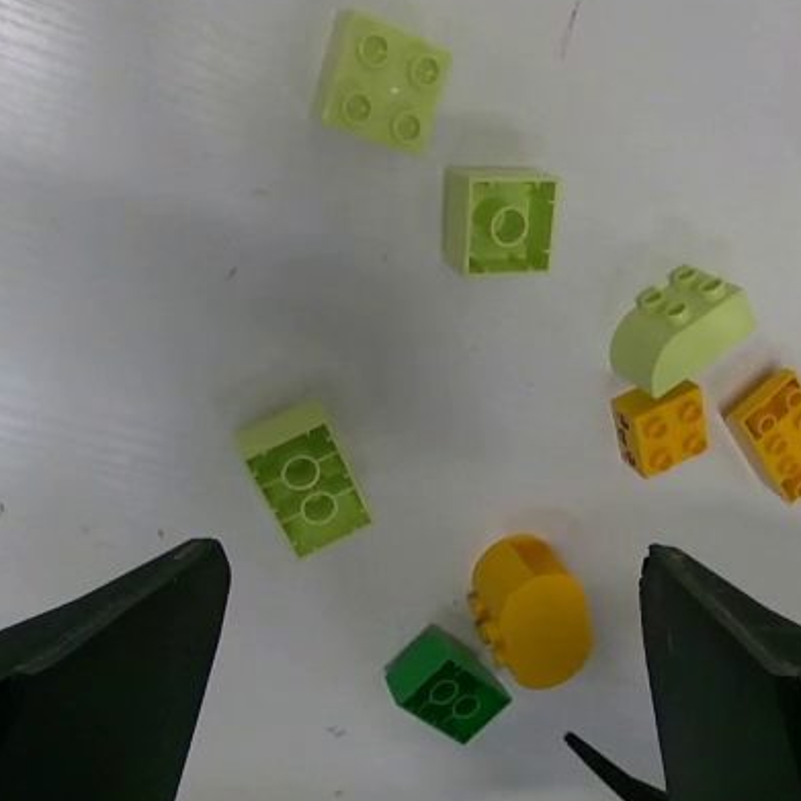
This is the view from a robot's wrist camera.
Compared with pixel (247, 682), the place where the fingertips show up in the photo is higher.
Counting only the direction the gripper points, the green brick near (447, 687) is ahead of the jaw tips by 6.6 centimetres.
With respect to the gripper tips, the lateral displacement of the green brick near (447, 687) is 0.3 centimetres right.
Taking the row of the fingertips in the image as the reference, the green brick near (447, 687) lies below it.
